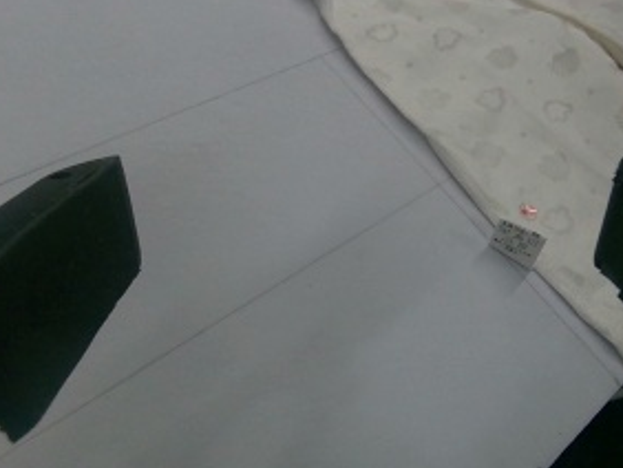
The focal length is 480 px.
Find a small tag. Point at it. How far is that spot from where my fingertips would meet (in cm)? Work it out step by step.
Where the fingertips would meet: pixel (354, 197), depth ≈ 10.8 cm
Small tag: pixel (518, 241), depth ≈ 19.3 cm
Forward = object depth - fingertip depth = 19.3 - 10.8 = 8.5 cm
Right of the fingertips ≈ 7.0 cm
Down from the fingertips ≈ 1.4 cm
Total distance = sqrt(forward^2 + right^2 + down^2) = sqrt(8.5^2 + 7.0^2 + 1.4^2) = 11.1 cm
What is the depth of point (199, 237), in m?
0.186
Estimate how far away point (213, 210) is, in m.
0.193
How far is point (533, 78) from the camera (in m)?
0.258
